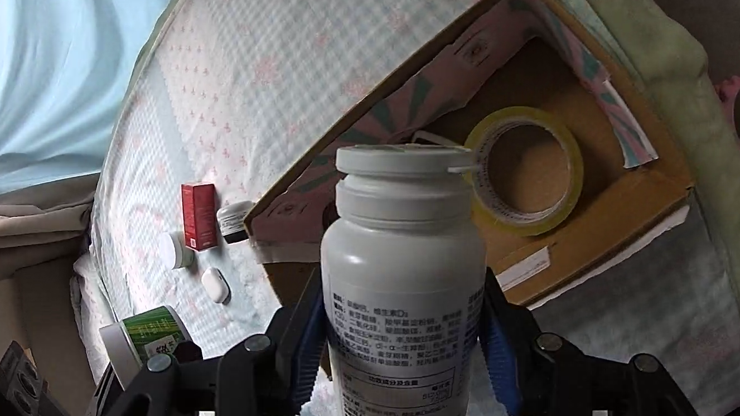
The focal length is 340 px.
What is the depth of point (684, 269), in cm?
21.0
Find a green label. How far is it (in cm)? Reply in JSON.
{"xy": [154, 331], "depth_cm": 14.5}
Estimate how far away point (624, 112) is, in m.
0.173
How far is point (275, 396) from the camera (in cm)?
6.5
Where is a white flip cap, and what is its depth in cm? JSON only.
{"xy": [399, 160], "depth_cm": 8.0}
